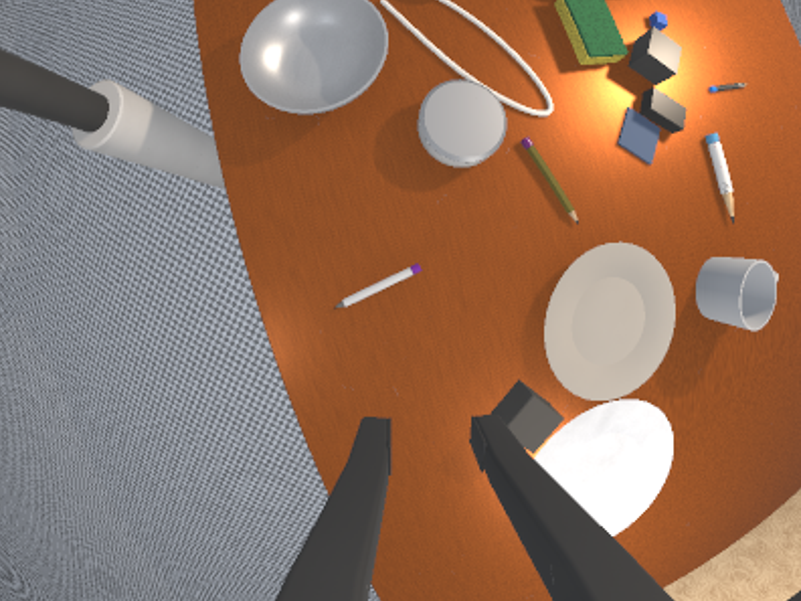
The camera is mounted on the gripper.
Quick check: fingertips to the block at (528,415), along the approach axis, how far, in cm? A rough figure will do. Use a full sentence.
Looking down the gripper's axis, the fingertips are behind the block at (528,415) by 22cm.
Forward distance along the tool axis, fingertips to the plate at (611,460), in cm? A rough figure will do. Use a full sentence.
Depth-wise, along the approach, the plate at (611,460) lies in front of the fingers by 27cm.
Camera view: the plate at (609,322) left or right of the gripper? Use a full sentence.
To bring the tool in line with the plate at (609,322), nudge it right.
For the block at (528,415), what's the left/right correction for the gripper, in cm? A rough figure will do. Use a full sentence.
Relative to the jaws, the side-to-side position of the block at (528,415) is 12cm right.
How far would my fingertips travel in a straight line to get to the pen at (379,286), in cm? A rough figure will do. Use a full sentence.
The gap between the jaw tips and the pen at (379,286) is about 26cm.
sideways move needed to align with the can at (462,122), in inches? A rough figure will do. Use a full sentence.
In the left-right direction, the can at (462,122) is displaced from the claw by 2in right.
